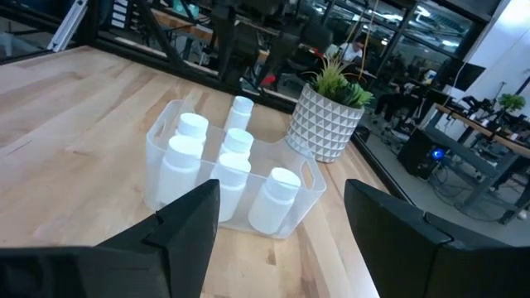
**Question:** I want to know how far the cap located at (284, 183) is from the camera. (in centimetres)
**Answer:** 28.0 cm.

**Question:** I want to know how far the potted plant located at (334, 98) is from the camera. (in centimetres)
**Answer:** 51.8 cm.

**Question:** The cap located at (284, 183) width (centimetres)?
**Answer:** 3.6 cm.

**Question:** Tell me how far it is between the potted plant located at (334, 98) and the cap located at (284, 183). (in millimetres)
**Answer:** 296 mm.

